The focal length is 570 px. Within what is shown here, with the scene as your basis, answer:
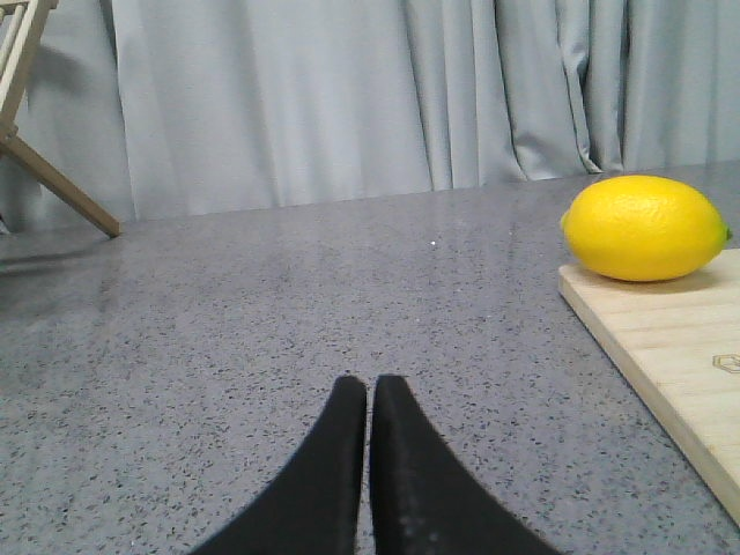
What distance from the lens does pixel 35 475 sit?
0.270 metres

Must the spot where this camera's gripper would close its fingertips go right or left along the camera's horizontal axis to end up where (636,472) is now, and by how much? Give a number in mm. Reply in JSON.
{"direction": "right", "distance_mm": 107}

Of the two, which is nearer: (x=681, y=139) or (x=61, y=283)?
(x=61, y=283)

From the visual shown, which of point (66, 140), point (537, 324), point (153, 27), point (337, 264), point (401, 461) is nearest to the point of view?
point (401, 461)

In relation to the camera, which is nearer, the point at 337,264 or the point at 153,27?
the point at 337,264

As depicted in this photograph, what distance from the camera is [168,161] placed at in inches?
27.47

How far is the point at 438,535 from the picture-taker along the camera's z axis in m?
0.064

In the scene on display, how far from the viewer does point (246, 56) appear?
66.4 centimetres

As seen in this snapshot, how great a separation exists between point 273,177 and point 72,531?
526mm

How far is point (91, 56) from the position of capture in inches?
25.95

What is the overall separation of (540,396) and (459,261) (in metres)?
0.198

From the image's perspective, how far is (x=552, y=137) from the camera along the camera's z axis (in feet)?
2.214

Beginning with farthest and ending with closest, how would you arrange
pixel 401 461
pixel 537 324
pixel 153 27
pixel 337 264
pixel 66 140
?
pixel 66 140
pixel 153 27
pixel 337 264
pixel 537 324
pixel 401 461

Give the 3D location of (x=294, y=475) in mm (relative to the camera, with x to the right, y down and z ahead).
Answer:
(-10, 30, 77)

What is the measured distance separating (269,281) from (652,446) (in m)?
0.316

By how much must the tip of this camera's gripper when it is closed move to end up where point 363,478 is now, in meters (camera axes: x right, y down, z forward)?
(-0.002, 0.054, 0.108)

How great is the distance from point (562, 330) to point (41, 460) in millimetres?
288

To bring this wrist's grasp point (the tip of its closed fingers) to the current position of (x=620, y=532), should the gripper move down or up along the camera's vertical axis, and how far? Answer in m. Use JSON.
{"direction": "down", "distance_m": 0.065}

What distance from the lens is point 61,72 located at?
25.99 inches

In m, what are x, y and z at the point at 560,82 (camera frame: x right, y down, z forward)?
(0.212, -0.192, 0.643)

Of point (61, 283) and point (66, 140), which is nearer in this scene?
point (61, 283)

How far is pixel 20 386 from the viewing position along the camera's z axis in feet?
1.157

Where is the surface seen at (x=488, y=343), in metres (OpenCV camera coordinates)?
(0.070, 0.053, 0.338)

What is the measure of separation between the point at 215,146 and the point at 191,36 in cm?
12.4

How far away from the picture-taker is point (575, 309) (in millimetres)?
356

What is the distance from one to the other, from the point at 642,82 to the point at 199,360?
57.3 centimetres

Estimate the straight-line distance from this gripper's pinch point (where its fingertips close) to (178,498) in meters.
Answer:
0.167
